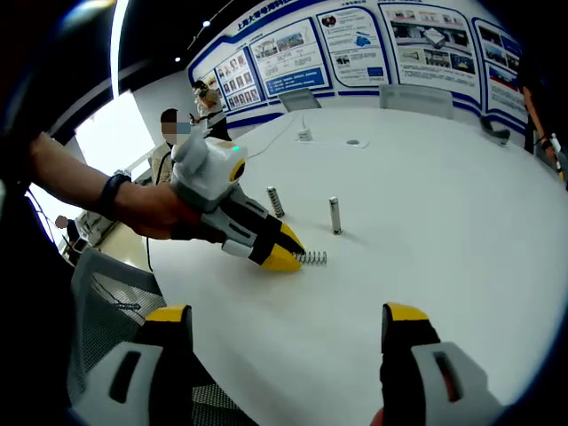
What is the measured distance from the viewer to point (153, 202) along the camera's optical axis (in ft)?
0.565

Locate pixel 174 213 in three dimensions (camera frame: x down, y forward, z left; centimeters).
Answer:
(-0.7, 17.8, 12.4)

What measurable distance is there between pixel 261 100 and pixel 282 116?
209.2 centimetres

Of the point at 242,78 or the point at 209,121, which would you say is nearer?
the point at 209,121

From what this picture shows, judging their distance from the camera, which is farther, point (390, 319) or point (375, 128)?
point (375, 128)

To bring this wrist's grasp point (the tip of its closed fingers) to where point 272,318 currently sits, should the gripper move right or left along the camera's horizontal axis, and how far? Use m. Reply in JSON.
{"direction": "left", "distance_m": 0.022}

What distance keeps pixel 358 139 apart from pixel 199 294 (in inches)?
22.29

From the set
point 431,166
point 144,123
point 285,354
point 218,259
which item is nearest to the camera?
point 285,354

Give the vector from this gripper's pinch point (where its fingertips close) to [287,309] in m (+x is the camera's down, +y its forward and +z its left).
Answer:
(0.042, 0.074, 0.004)

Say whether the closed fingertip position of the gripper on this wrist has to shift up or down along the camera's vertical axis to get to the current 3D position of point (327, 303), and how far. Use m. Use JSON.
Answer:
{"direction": "down", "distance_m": 0.032}

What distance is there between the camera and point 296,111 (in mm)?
1152

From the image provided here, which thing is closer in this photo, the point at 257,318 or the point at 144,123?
the point at 257,318

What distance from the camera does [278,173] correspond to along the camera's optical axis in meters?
0.460

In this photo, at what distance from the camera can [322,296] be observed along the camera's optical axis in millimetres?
201

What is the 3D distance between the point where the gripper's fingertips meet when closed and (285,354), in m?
0.086

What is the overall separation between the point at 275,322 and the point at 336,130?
64.1 centimetres

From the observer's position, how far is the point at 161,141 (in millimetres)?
3348

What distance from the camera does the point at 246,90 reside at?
104.37 inches

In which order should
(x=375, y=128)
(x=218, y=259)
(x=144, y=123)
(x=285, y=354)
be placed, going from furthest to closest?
(x=144, y=123) > (x=375, y=128) > (x=218, y=259) > (x=285, y=354)

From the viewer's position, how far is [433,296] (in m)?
0.151

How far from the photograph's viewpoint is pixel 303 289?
0.214m

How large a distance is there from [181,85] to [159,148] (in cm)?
400.7

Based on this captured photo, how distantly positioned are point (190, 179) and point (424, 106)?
3.546ft

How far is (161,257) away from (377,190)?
18.12 inches

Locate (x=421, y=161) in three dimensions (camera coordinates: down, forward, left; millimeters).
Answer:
(-138, 346, -316)

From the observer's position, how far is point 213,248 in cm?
31.5

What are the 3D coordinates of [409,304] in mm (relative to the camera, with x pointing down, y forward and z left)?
(93, 158, -133)
